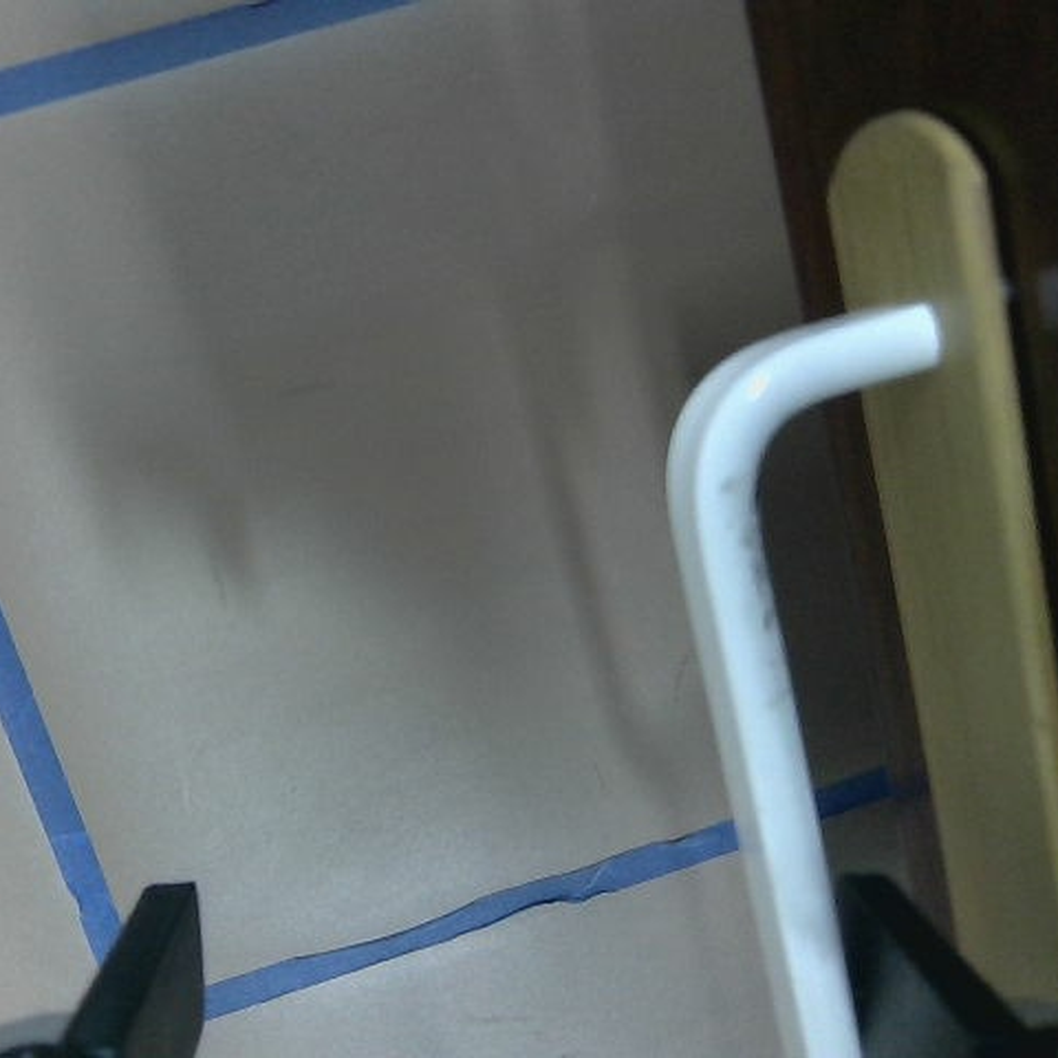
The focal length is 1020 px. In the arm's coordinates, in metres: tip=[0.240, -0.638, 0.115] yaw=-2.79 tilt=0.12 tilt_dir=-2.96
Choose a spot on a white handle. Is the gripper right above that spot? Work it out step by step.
White handle: at (752, 660)
Going straight down, the gripper lands at: (424, 687)
Error right in the picture ≈ 0.024 m
Error up in the picture ≈ 0.047 m
Picture right, in the arm's axes = (cos(yaw), sin(yaw)) = (cos(-2.79), sin(-2.79)) = (-0.939, -0.344)
Picture up, in the arm's axes = (-sin(yaw), cos(yaw)) = (0.344, -0.939)
Move = error right · picture right + error up · picture up = 0.024 · (-0.939, -0.344) + 0.047 · (0.344, -0.939) = (-0.006, -0.052) m
New position = tip + move = (0.240, -0.638) + (-0.006, -0.052) = (0.234, -0.690) m
Distance to move = √((-0.006)² + (-0.052)²) = 0.052 m
Lined up (within 0.02 m)? 0.052 ≥ 0.02, so no
